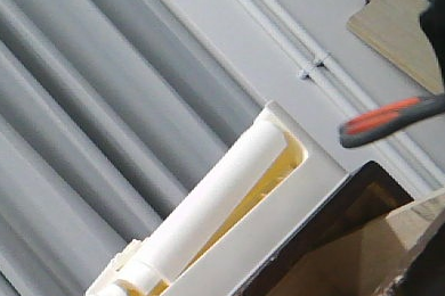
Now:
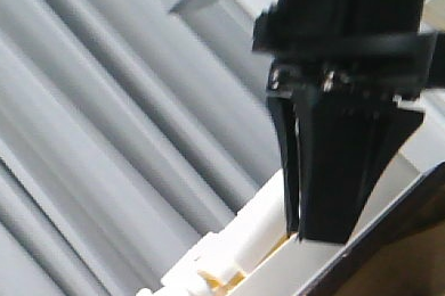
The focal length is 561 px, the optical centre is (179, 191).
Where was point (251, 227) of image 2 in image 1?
[177, 233]
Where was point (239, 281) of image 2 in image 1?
[161, 291]
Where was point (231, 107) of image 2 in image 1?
[162, 115]
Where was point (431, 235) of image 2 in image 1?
[358, 236]
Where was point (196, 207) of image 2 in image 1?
[128, 218]
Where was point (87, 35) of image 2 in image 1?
[10, 40]
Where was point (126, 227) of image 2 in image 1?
[53, 240]
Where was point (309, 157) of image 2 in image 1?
moved
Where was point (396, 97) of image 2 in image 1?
moved
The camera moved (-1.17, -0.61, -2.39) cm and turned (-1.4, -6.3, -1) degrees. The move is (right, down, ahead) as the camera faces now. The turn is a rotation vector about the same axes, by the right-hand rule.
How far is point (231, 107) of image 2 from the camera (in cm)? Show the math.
In image 1: (162, 115)
Lens distortion: small
With the camera's turn undone = (162, 115) rotated by (1.4, 6.3, 1) degrees = (225, 101)
Parallax in x = 225 - 231 = -6 px, too small to triangulate
Depth by eye ≈ 103.2 cm
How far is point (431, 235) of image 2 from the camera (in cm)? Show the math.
In image 1: (358, 236)
Lens distortion: small
With the camera's turn undone = (358, 236) rotated by (1.4, 6.3, 1) degrees = (428, 228)
Parallax in y = 228 - 235 = -7 px, too small to triangulate
Depth by eye ≈ 39.3 cm
